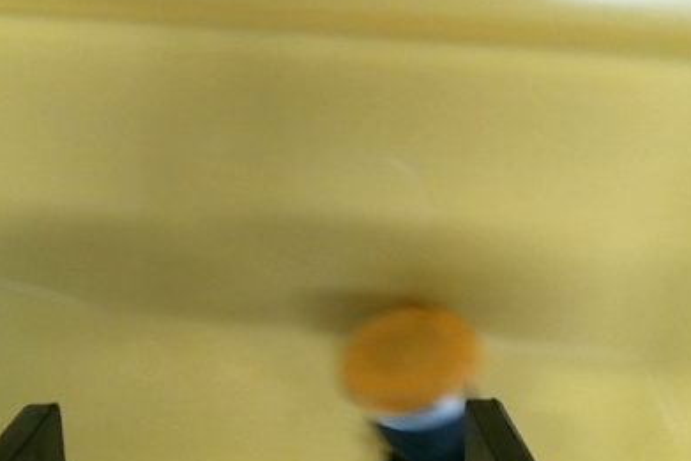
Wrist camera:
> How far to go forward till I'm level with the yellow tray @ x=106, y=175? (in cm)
The fingertips would draw even with the yellow tray @ x=106, y=175 after a forward move of 4.3 cm.
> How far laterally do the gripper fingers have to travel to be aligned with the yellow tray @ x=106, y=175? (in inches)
Lining my fingers up with the yellow tray @ x=106, y=175 takes a sideways move of 1.9 in to the left.
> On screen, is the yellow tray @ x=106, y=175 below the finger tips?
No.
